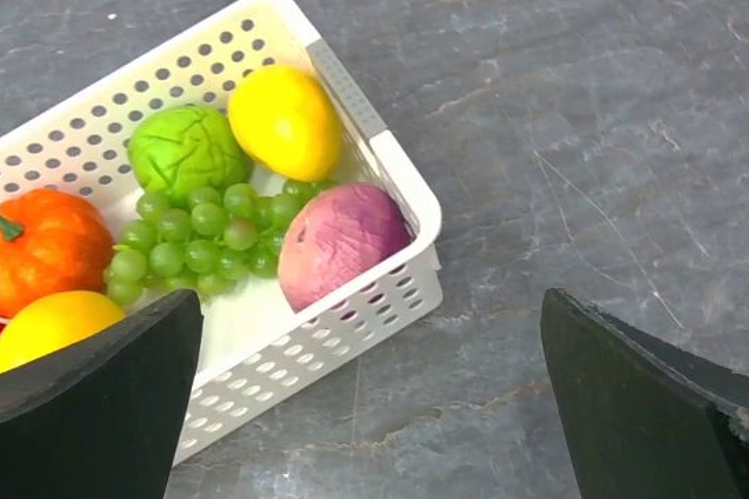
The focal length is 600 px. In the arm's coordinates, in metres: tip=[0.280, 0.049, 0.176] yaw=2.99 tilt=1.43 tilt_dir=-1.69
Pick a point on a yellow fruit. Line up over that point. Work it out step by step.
Yellow fruit: at (283, 119)
Spot straight below the gripper: (456, 437)
Error right in the picture ≈ -0.068 m
Error up in the picture ≈ 0.145 m
Picture right, in the arm's axes = (cos(yaw), sin(yaw)) = (cos(2.99), sin(2.99)) = (-0.989, 0.151)
Picture up, in the arm's axes = (-sin(yaw), cos(yaw)) = (-0.151, -0.989)
Move = error right * picture right + error up * picture up = -0.068 * (-0.989, 0.151) + 0.145 * (-0.151, -0.989) = (0.045, -0.154) m
Target = tip + move = (0.280, 0.049) + (0.045, -0.154) = (0.325, -0.105) m
Length of the move = sqrt(0.045^2 + (-0.154)^2) = 0.160 m
Lined up before the move (within 0.02 m)? 0.160 >= 0.02, so no
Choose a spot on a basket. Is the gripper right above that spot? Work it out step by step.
Basket: at (271, 348)
Spot straight below the gripper: (456, 437)
Error right in the picture ≈ -0.068 m
Error up in the picture ≈ 0.026 m
Picture right, in the arm's axes = (cos(yaw), sin(yaw)) = (cos(2.99), sin(2.99)) = (-0.989, 0.151)
Picture up, in the arm's axes = (-sin(yaw), cos(yaw)) = (-0.151, -0.989)
Move = error right * picture right + error up * picture up = -0.068 * (-0.989, 0.151) + 0.026 * (-0.151, -0.989) = (0.063, -0.036) m
Target = tip + move = (0.280, 0.049) + (0.063, -0.036) = (0.343, 0.013) m
Length of the move = sqrt(0.063^2 + (-0.036)^2) = 0.073 m
Lined up (within 0.02 m)? 0.073 >= 0.02, so no
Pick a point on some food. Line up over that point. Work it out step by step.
Food: at (186, 155)
Spot straight below the gripper: (456, 437)
Error right in the picture ≈ -0.136 m
Error up in the picture ≈ 0.152 m
Picture right, in the arm's axes = (cos(yaw), sin(yaw)) = (cos(2.99), sin(2.99)) = (-0.989, 0.151)
Picture up, in the arm's axes = (-sin(yaw), cos(yaw)) = (-0.151, -0.989)
Move = error right * picture right + error up * picture up = -0.136 * (-0.989, 0.151) + 0.152 * (-0.151, -0.989) = (0.112, -0.171) m
Target = tip + move = (0.280, 0.049) + (0.112, -0.171) = (0.392, -0.122) m
Length of the move = sqrt(0.112^2 + (-0.171)^2) = 0.204 m
Lined up before the move (within 0.02 m)? 0.204 >= 0.02, so no
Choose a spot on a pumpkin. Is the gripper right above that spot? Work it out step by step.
Pumpkin: at (40, 251)
Spot straight below the gripper: (456, 437)
Error right in the picture ≈ -0.219 m
Error up in the picture ≈ 0.101 m
Picture right, in the arm's axes = (cos(yaw), sin(yaw)) = (cos(2.99), sin(2.99)) = (-0.989, 0.151)
Picture up, in the arm's axes = (-sin(yaw), cos(yaw)) = (-0.151, -0.989)
Move = error right * picture right + error up * picture up = -0.219 * (-0.989, 0.151) + 0.101 * (-0.151, -0.989) = (0.201, -0.133) m
Target = tip + move = (0.280, 0.049) + (0.201, -0.133) = (0.481, -0.084) m
Length of the move = sqrt(0.201^2 + (-0.133)^2) = 0.241 m
Lined up (within 0.02 m)? 0.241 >= 0.02, so no
